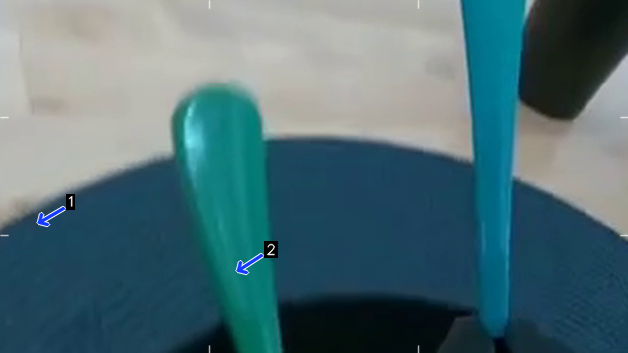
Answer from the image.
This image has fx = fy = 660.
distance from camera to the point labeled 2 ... 0.13 m
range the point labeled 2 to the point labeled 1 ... 0.12 m
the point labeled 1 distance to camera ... 0.23 m
